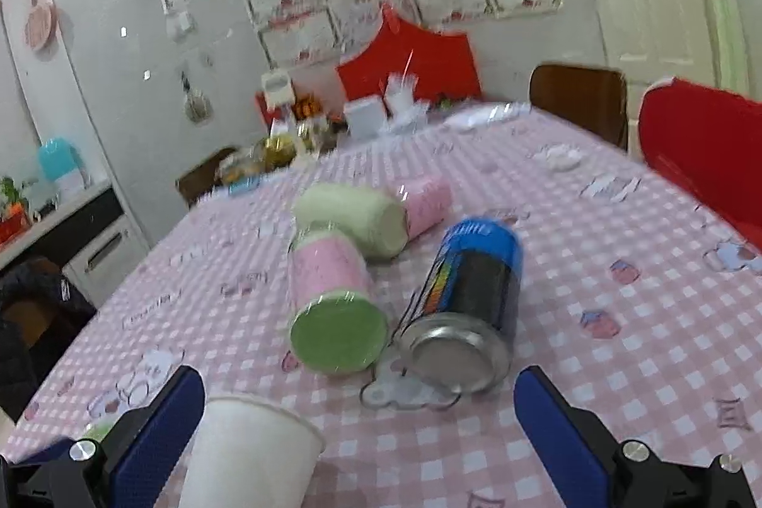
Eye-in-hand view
When rendering a z-buffer whose values increase with distance from the camera, which has the smaller value, the white paper cup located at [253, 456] or the green lid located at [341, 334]? the white paper cup
Would the white paper cup appear on the right or left if this photo were shown mirrored? right
If the white paper cup must leave the photo by the nearest side, which way does it travel, right or left? left
Sweeping a ruler's edge bottom-to-top across the picture, which object does it meet first, the green lid or the white paper cup? the white paper cup
If a function returns true when its first argument is nearer the camera, does `check(the green lid, the white paper cup)` return true? no
